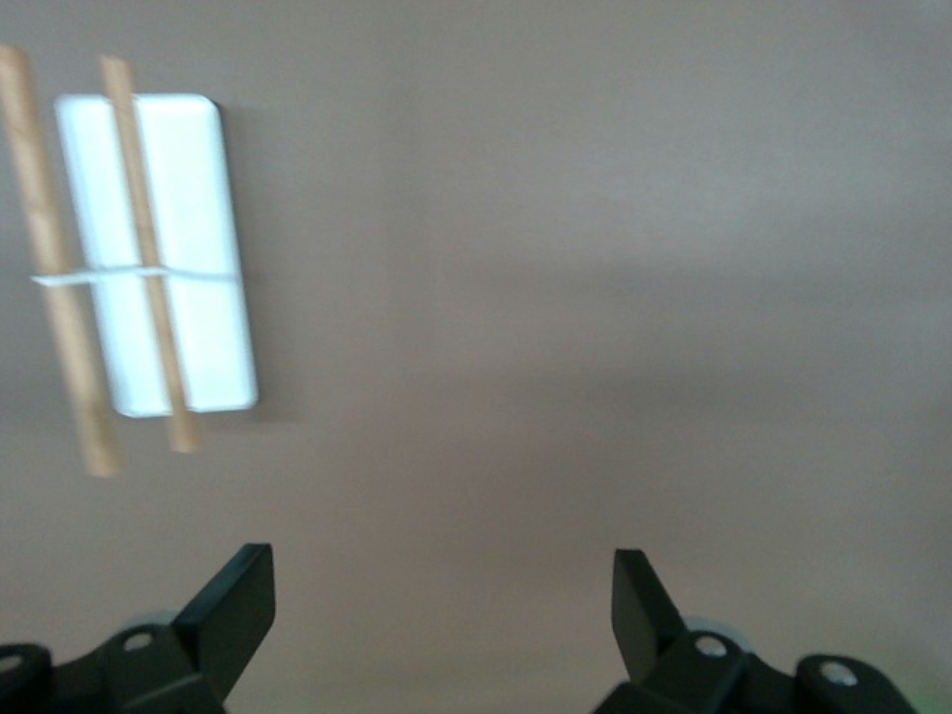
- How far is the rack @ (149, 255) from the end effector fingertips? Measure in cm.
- The gap is 30.0 centimetres.
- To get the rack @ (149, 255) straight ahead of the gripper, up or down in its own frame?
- It's up in the gripper's frame.
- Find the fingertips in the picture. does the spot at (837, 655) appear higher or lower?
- In the picture, the spot at (837, 655) appears lower than the fingertips.
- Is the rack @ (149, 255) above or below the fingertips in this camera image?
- In the camera image, the rack @ (149, 255) is above the fingertips.
